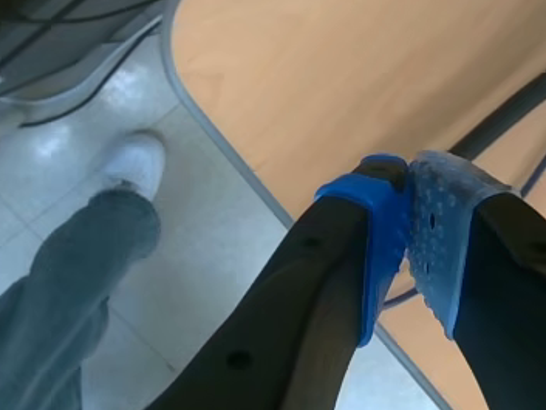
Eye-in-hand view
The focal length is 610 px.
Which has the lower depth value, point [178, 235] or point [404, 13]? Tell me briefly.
Pretty sure it's point [404, 13].
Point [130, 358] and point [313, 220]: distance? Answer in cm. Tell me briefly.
Somewhere around 124.1 centimeters.
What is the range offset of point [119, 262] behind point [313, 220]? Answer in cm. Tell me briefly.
86.7 centimeters more distance.
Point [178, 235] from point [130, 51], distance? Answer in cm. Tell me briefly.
34.3 centimeters or so.
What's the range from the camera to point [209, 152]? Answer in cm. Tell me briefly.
109.6 centimeters or so.
